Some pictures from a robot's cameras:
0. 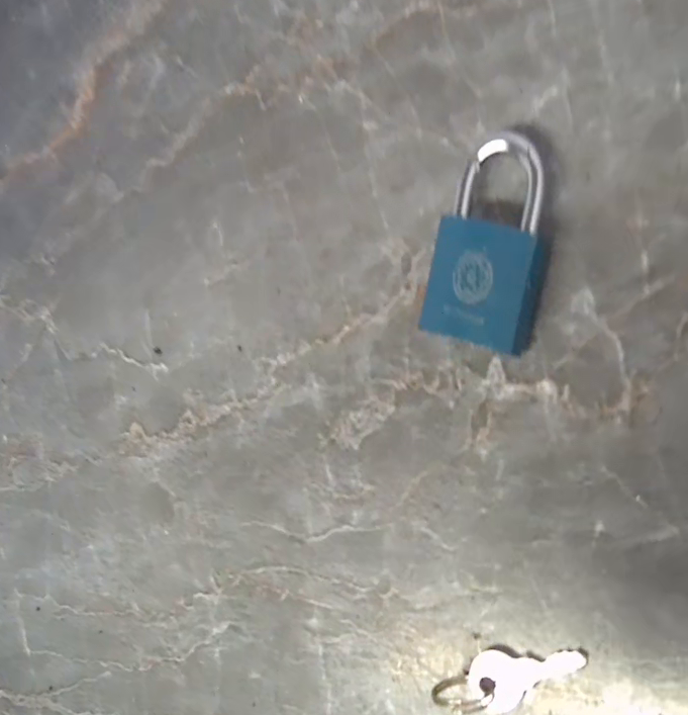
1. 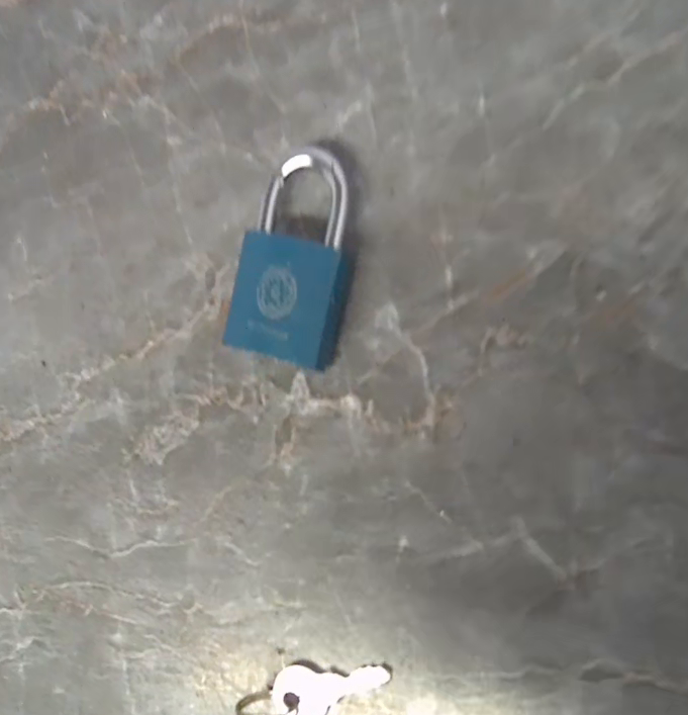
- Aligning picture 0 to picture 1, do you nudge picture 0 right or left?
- left
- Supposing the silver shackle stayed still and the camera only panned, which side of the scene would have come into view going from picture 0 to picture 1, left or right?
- right
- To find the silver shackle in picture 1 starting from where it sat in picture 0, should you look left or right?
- left
